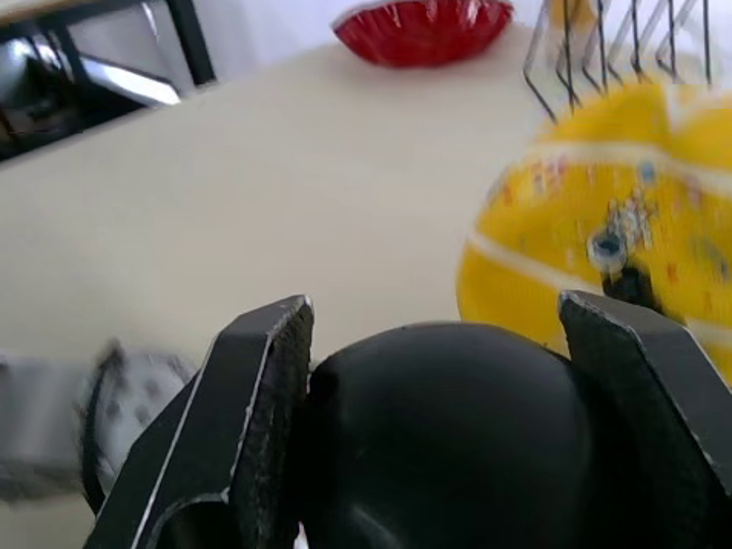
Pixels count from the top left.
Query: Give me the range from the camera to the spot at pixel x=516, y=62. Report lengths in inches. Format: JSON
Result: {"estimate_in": 28.9}
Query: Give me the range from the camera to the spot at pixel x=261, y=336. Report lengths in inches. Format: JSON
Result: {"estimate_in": 3.0}
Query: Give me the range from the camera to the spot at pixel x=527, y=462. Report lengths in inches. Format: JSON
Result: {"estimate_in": 2.6}
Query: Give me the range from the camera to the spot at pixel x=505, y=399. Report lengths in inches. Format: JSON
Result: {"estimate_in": 2.9}
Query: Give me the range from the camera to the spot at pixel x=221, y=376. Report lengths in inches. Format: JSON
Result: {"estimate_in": 2.8}
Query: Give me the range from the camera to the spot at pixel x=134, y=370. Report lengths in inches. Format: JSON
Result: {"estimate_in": 10.6}
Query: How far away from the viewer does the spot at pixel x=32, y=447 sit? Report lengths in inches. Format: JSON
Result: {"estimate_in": 10.0}
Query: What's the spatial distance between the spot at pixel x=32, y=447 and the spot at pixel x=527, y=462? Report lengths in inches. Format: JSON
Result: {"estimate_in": 9.9}
